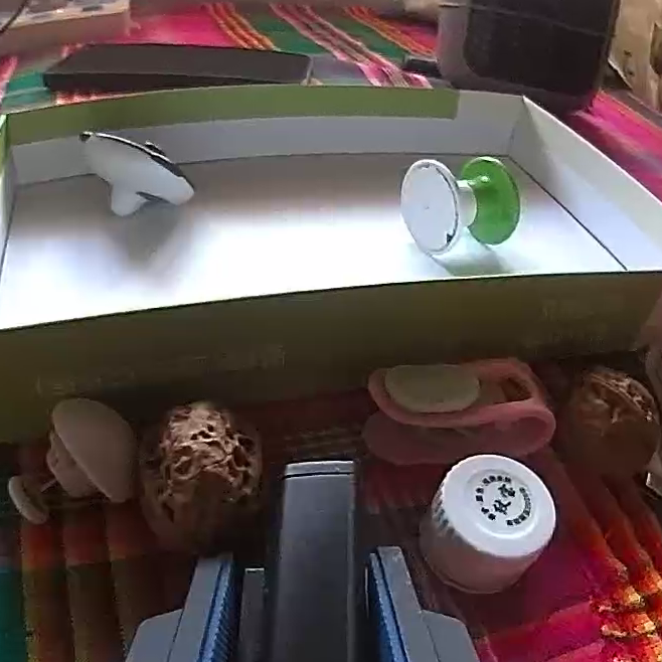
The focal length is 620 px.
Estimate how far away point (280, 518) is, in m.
0.111
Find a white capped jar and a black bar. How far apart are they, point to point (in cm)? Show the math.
White capped jar: pixel (491, 525), depth ≈ 12.1 cm
Black bar: pixel (312, 611), depth ≈ 10.0 cm
Gap in the image plane ≈ 3.8 cm
Depth gap = 12.1 − 10.0 = 2.1 cm
Distance = √(gap in the image plane² + depth gap²) = √(3.8² + 2.1²) = 4.3 cm
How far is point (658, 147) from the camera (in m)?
0.360
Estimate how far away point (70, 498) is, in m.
0.138
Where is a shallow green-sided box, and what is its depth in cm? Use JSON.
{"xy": [300, 339], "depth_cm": 14.5}
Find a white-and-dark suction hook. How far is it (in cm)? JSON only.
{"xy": [134, 178], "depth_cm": 19.9}
